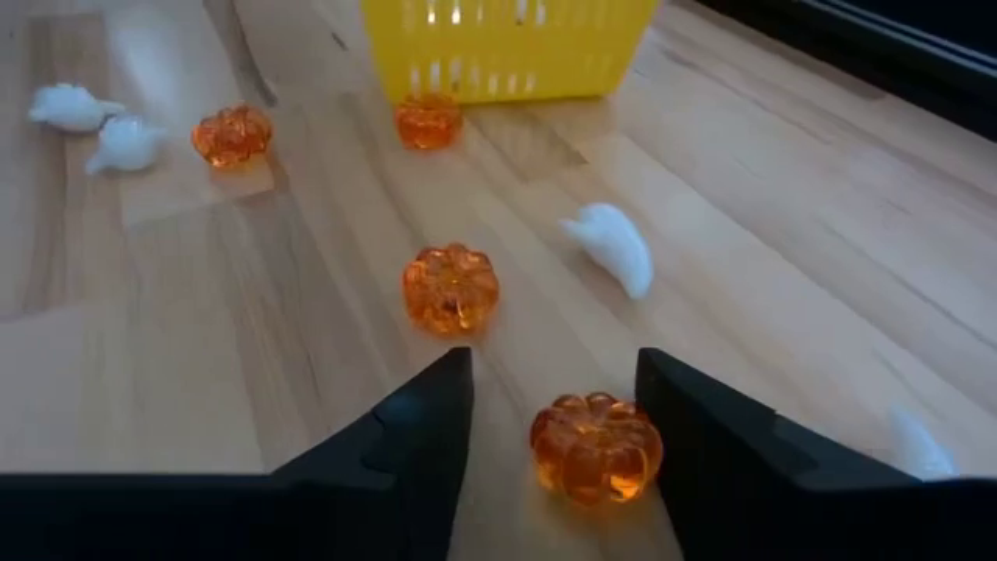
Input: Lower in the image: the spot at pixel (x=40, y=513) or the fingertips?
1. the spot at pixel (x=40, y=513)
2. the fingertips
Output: 1
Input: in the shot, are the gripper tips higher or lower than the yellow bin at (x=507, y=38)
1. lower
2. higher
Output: 1
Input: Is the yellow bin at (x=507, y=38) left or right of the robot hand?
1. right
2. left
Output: 2
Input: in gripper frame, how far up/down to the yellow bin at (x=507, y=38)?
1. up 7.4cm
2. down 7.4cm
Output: 1
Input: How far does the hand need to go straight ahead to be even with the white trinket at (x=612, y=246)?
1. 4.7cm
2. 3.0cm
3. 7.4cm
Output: 2
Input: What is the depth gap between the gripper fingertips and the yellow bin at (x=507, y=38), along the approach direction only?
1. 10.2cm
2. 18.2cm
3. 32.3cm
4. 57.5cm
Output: 1
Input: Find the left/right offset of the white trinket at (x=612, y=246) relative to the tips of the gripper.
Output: right 1.7cm
